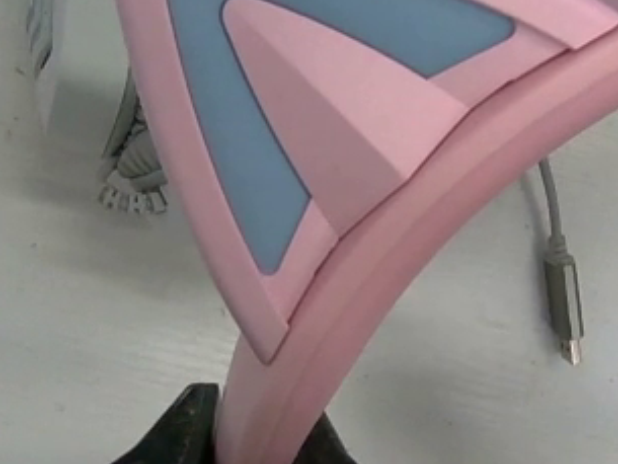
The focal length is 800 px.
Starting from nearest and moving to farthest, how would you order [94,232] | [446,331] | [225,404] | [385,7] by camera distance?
[385,7] < [225,404] < [94,232] < [446,331]

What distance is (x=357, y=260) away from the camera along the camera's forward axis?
9.0 centimetres

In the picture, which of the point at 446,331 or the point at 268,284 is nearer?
the point at 268,284

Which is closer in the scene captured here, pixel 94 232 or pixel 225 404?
pixel 225 404

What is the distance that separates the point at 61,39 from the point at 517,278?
0.696ft

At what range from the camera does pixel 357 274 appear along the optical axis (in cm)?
9.0

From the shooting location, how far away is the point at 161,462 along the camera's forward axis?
0.100m

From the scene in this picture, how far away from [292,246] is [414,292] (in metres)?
0.254

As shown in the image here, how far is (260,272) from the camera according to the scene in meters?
0.092

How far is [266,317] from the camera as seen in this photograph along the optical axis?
0.304 ft

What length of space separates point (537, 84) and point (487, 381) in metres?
0.283

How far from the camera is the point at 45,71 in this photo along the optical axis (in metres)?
0.241

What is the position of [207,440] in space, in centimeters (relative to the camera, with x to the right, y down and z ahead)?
(-1.5, 3.0, 11.2)

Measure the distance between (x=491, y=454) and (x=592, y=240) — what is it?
0.344 ft

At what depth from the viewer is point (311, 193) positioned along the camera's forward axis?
90 mm

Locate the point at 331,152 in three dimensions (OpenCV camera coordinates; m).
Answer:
(0.002, -0.008, 0.087)

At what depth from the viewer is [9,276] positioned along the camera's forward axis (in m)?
0.318

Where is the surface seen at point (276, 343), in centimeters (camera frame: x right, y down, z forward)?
(-0.4, 1.3, 9.4)

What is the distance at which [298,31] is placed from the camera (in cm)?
8.4

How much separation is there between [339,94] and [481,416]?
0.292m

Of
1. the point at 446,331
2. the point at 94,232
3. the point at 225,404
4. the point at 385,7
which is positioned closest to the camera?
the point at 385,7

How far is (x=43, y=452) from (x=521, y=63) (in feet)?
0.985

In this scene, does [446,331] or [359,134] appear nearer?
[359,134]
